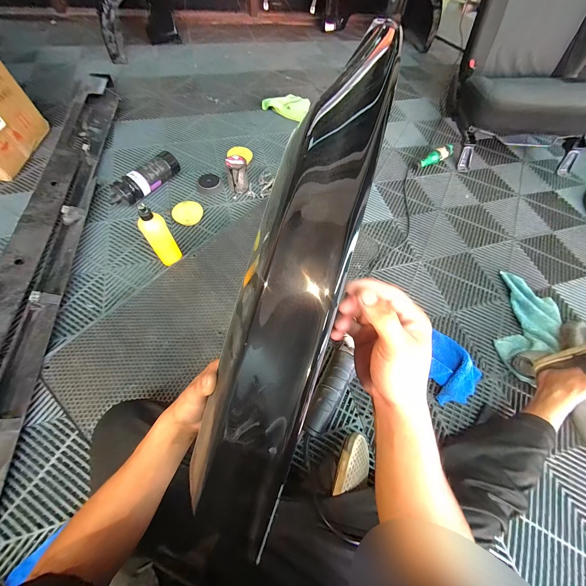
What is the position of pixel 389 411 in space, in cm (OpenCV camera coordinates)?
(9.2, 11.4, 23.7)

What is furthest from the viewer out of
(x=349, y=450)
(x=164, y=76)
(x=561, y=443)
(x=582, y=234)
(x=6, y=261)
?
(x=164, y=76)

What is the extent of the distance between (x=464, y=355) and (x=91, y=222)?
1.19 meters

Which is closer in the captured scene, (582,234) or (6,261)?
(6,261)

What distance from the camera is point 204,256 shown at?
0.77 metres

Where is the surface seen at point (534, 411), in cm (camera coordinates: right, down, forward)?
(56.5, 27.8, 57.8)

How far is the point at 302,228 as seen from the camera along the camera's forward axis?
21.6 centimetres

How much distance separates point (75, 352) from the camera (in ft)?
2.02

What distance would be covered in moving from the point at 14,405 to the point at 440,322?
43.38 inches

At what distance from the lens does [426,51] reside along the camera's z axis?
1587mm

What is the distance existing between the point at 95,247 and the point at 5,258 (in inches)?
8.23

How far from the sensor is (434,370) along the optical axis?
2.156ft

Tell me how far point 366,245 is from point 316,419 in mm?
555

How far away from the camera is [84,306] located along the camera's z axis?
0.70 m

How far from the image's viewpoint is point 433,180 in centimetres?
104.0

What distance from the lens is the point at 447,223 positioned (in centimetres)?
92.6

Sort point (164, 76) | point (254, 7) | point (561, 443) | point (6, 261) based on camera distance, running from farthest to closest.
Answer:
point (254, 7), point (164, 76), point (6, 261), point (561, 443)

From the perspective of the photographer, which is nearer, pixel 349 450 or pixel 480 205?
pixel 349 450

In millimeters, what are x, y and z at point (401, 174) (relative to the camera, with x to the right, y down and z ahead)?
(451, -493, 1028)

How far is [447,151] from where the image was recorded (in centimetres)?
105.7

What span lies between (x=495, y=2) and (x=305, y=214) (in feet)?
5.08

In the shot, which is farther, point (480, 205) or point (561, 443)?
point (480, 205)

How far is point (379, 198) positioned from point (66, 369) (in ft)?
3.63
